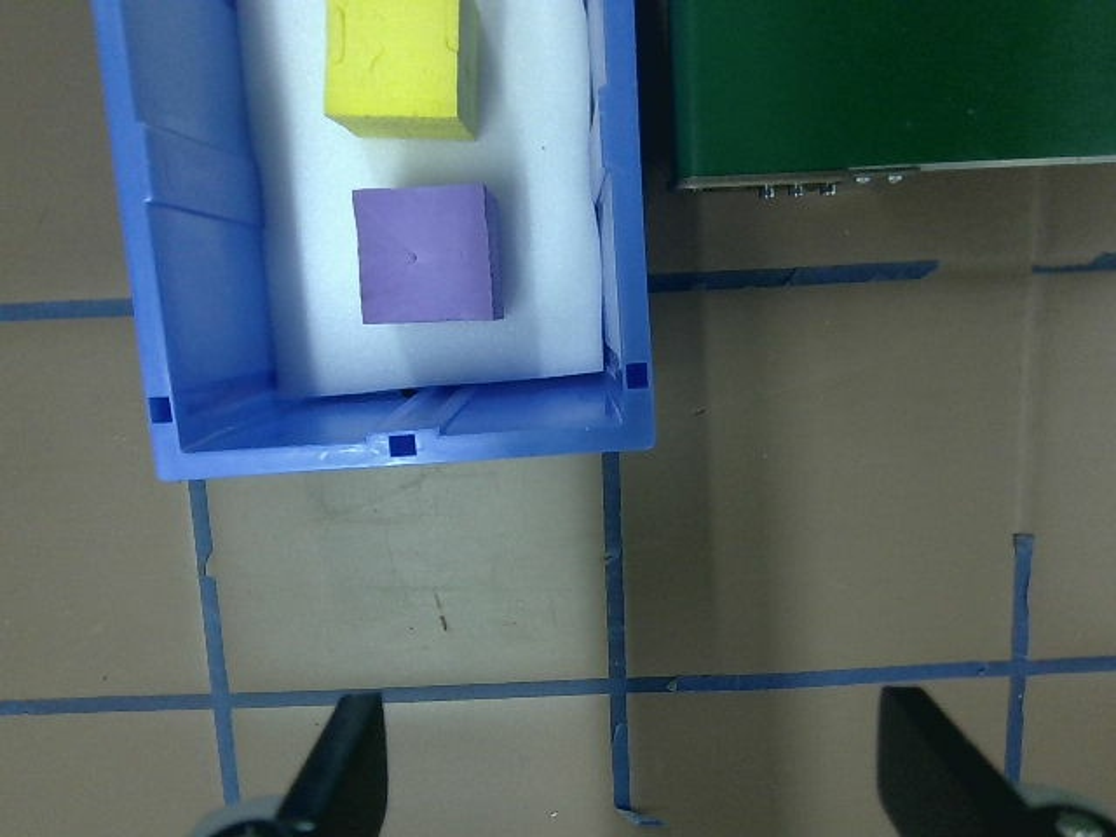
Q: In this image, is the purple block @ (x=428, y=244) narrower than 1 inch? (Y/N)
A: N.
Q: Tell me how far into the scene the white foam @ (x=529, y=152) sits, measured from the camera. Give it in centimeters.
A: 42.1
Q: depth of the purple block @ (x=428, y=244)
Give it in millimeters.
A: 376
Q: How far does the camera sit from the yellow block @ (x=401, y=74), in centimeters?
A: 36.2
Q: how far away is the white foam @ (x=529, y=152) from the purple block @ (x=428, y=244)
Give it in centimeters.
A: 8.6
